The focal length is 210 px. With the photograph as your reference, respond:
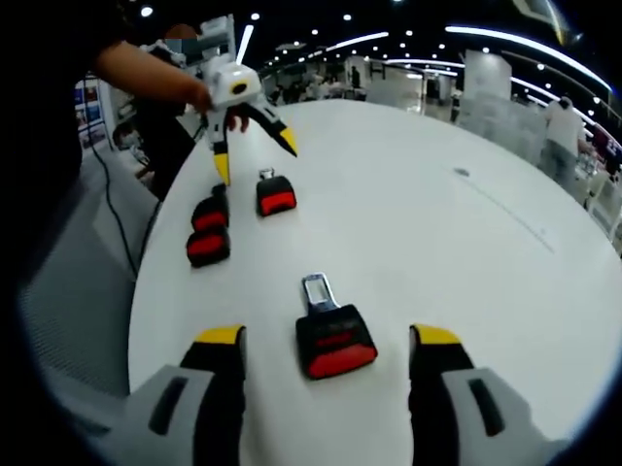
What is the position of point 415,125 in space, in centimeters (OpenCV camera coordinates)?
(38.2, -44.2, 65.3)

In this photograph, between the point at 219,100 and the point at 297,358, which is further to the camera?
the point at 219,100

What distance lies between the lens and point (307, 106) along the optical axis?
1.158 m

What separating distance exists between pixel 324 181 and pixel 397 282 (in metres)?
0.214

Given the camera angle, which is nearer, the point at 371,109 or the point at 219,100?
the point at 219,100

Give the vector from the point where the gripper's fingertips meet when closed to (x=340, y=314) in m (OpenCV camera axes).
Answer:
(0.011, -0.010, 0.006)

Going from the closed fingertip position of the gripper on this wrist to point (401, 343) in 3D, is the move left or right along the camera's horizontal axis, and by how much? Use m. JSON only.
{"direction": "right", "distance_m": 0.063}

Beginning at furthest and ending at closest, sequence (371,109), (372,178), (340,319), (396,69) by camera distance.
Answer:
(396,69) → (371,109) → (372,178) → (340,319)

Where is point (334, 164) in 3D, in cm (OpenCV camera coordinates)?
(3.3, -14.3, 38.0)

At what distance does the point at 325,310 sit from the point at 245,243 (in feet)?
0.447

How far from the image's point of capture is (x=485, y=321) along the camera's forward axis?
134 mm

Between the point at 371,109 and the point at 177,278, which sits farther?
the point at 371,109

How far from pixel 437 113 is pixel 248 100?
5.595 m

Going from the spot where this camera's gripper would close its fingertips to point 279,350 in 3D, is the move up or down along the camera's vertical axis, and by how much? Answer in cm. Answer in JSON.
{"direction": "down", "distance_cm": 2.7}

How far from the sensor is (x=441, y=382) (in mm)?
49

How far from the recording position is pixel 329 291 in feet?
0.533

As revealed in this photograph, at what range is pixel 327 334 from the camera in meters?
0.118

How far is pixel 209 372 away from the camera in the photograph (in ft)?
0.199

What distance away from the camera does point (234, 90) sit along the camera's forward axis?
0.707 feet

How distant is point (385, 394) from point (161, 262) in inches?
11.57

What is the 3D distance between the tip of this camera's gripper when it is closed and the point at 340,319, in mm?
14

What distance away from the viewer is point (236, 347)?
84mm

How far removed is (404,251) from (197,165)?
0.564 metres

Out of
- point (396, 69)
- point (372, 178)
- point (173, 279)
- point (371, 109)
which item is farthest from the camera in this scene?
point (396, 69)

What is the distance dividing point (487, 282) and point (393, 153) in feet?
1.146

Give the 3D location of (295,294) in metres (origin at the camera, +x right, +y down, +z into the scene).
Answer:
(-0.020, 0.051, 0.181)

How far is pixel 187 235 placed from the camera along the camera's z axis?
256 mm
